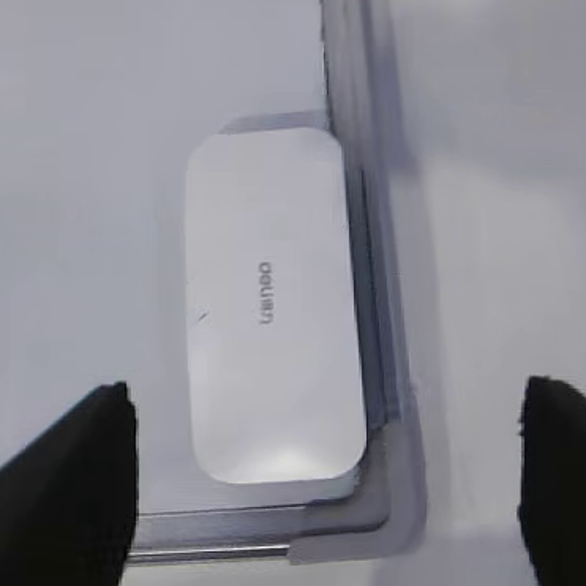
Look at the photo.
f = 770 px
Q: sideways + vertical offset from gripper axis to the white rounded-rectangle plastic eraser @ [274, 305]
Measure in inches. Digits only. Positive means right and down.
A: -0.6, 2.1
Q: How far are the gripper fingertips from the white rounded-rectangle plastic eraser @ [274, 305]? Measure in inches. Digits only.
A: 6.1
